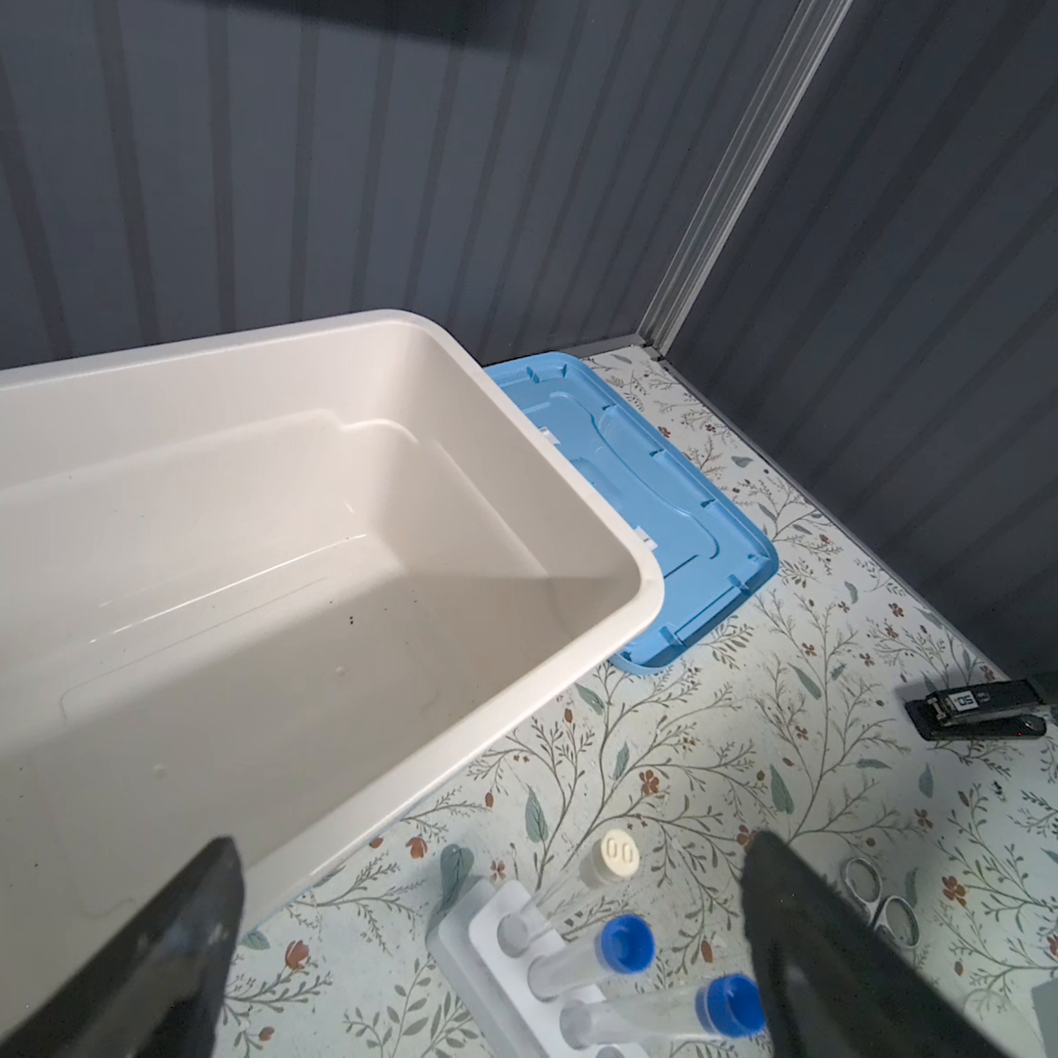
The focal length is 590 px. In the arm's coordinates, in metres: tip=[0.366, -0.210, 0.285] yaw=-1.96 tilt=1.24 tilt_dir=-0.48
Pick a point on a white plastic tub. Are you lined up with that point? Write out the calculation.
White plastic tub: pixel (57, 619)
Spot straight below the gripper: (343, 1053)
Offset right in the image ≈ -0.190 m
Offset up in the image ≈ 0.173 m
Image right, in the arm's axes = (cos(yaw), sin(yaw)) = (cos(-1.96), sin(-1.96)) = (-0.379, -0.925)
Image up, in the arm's axes = (-sin(yaw), cos(yaw)) = (0.925, -0.379)
Move = offset right × image right + offset up × image up = -0.190 × (-0.379, -0.925) + 0.173 × (0.925, -0.379) = (0.232, 0.110) m
Goal = tip + move = (0.366, -0.210) + (0.232, 0.110) = (0.598, -0.100) m
Length of the move = √(0.232² + 0.110²) = 0.257 m
Lined up (within 0.02 m)? 0.257 ≥ 0.02, so no
